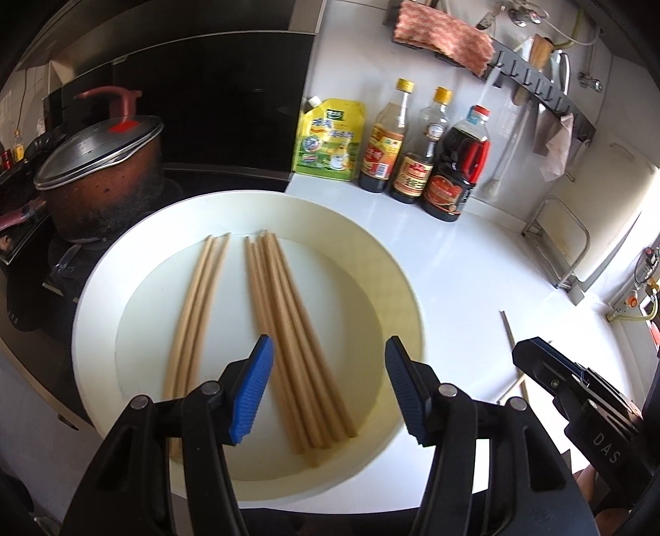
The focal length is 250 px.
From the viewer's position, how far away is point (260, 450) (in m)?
0.147

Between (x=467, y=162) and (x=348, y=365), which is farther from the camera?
(x=467, y=162)

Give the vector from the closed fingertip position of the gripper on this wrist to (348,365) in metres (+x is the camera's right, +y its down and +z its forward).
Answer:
(0.017, 0.043, 0.081)

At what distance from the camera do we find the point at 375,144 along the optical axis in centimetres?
43.0

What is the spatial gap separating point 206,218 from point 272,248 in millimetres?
86

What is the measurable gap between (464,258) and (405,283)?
27.0 centimetres

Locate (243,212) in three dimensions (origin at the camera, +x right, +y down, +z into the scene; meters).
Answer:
(-0.100, -0.075, 0.277)

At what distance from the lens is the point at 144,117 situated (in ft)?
0.691

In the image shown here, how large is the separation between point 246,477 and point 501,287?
0.465 metres

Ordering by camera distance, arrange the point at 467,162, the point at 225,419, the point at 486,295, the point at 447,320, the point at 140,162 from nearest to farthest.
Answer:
the point at 225,419 < the point at 140,162 < the point at 447,320 < the point at 486,295 < the point at 467,162

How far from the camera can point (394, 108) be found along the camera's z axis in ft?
1.251

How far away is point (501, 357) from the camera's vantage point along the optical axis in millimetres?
276

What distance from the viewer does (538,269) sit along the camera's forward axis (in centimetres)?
47.7

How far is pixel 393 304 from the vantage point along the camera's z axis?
0.230m

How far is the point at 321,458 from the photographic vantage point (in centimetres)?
14.9

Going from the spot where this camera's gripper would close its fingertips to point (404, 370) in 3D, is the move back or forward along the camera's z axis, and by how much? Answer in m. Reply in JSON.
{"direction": "back", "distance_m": 0.042}

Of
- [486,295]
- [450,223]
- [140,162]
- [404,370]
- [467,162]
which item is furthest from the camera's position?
[450,223]

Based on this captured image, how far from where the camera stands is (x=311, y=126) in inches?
17.63

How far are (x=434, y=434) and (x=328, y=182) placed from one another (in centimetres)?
49.9

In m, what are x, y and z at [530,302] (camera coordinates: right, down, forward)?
(0.390, 0.050, 0.375)

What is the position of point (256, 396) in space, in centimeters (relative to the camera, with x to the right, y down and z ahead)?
(-2.8, 4.6, 8.8)

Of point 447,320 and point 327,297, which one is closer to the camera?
point 327,297

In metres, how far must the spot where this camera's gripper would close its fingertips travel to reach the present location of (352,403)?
0.091

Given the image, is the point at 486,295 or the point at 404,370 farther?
the point at 486,295

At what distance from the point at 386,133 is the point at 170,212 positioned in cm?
38.3

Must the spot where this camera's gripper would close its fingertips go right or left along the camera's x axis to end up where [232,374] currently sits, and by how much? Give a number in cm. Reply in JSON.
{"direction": "left", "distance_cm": 3.6}

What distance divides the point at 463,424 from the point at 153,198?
35.2 centimetres
